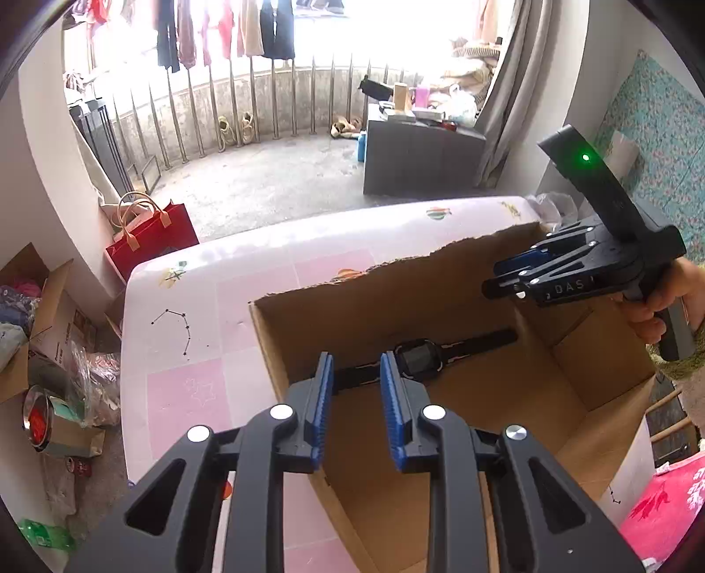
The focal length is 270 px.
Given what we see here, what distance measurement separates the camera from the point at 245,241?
0.35 meters

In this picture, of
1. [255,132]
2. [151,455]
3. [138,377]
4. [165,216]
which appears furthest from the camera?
[255,132]

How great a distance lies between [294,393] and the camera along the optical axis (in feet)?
0.30

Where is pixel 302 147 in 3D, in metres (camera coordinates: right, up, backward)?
(-0.351, 1.051, -1.678)

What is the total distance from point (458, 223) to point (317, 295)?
1.079 feet

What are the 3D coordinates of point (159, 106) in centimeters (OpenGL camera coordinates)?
(-129.0, 128.6, -112.0)

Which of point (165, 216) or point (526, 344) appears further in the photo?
point (165, 216)

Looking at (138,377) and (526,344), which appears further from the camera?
(526,344)

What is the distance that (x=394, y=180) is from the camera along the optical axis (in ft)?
4.21

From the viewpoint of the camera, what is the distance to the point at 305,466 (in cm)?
6.4

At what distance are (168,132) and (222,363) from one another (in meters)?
2.00

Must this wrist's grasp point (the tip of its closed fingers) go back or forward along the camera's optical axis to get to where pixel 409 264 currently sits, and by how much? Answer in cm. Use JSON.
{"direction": "forward", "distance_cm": 7.0}

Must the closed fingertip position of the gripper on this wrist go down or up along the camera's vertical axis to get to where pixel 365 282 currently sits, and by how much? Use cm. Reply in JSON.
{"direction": "up", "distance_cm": 4.6}

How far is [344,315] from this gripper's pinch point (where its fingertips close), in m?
0.08

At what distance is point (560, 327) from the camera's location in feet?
0.79

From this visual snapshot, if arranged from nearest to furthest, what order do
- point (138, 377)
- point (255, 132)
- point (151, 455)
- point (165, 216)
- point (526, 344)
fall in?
point (151, 455) < point (138, 377) < point (526, 344) < point (165, 216) < point (255, 132)

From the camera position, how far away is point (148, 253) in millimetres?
796

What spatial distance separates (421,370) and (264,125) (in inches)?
82.18

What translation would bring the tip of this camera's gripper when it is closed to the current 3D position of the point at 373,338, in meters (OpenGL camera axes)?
(0.021, -0.005, -0.127)

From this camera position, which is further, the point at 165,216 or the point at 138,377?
the point at 165,216

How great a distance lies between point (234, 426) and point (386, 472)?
0.14 metres

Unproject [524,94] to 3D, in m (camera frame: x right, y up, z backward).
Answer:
(0.873, 1.030, -0.869)

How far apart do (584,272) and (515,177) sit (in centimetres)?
151.8

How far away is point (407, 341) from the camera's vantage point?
26.1 cm

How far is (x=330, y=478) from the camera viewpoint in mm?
189

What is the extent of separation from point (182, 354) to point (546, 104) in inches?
64.93

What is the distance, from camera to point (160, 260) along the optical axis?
322 mm
